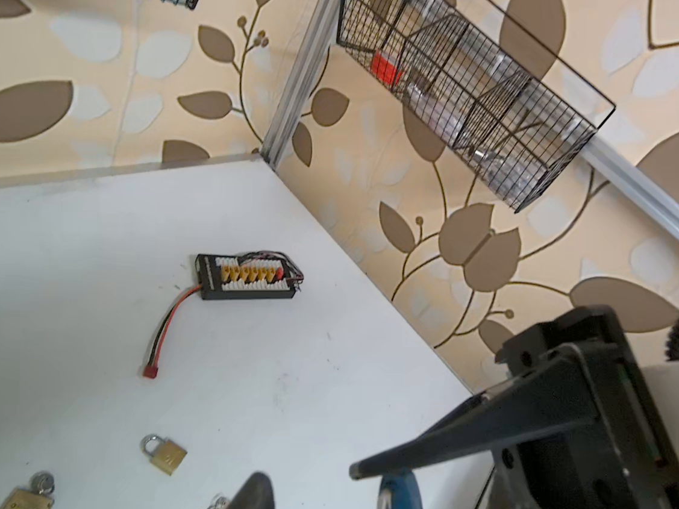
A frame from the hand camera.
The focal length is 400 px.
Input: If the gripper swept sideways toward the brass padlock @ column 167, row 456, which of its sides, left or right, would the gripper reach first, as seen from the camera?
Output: Right
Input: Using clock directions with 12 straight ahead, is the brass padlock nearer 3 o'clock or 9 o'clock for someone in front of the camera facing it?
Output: 3 o'clock
